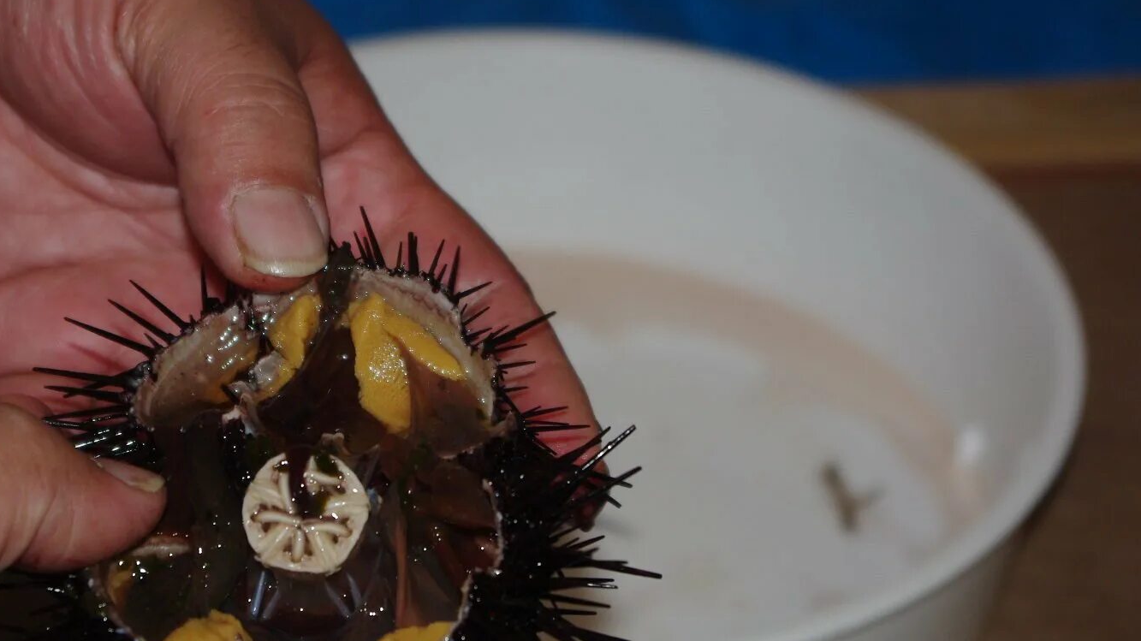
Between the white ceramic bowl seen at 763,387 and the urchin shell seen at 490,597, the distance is 0.221 m.
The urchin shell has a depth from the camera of 0.365 m.
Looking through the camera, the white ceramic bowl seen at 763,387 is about 0.574 m away.
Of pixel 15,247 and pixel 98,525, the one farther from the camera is pixel 15,247.
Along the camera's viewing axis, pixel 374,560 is 0.398 m out.
